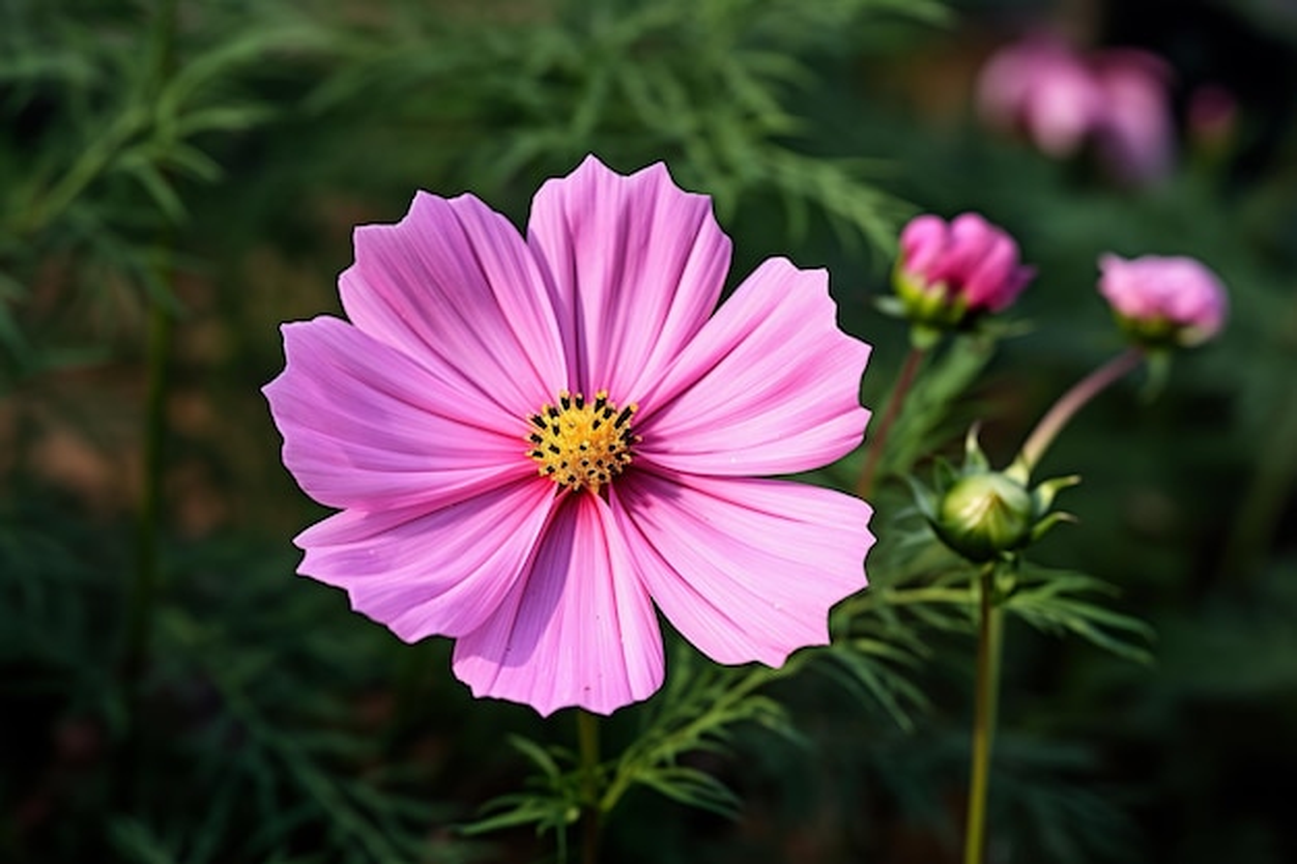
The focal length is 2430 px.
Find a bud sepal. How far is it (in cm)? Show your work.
Position in the image: (989, 506)
Opposite edges: (916, 498), (1074, 519)
Apparent size = √((1074 − 916)² + (519 − 498)²) = 159 px
Physical size ≈ 2.0 cm
Depth = focal length × physical size ÷ apparent size = 2430 × 2.0 ÷ 159 = 30.6 cm
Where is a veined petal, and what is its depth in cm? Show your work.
Position in the image: (384, 425)
Opposite edges: (274, 380), (525, 475)
Apparent size = √((525 − 274)² + (475 − 380)²) = 268 px
Physical size ≈ 3.3 cm
Depth = focal length × physical size ÷ apparent size = 2430 × 3.3 ÷ 268 = 29.9 cm
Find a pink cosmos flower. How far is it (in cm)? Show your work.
Position in the image: (577, 440)
Opposite edges: (282, 373), (867, 506)
Apparent size = √((867 − 282)² + (506 − 373)²) = 600 px
Physical size ≈ 7.5 cm
Depth = focal length × physical size ÷ apparent size = 2430 × 7.5 ÷ 600 = 30.4 cm
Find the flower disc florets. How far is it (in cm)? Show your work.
Position in the image: (583, 440)
Opposite edges: (529, 450), (637, 436)
Apparent size = √((637 − 529)² + (450 − 436)²) = 109 px
Physical size ≈ 1.4 cm
Depth = focal length × physical size ÷ apparent size = 2430 × 1.4 ÷ 109 = 31.2 cm
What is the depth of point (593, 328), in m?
0.316
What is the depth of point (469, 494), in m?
0.308
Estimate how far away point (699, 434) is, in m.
0.317
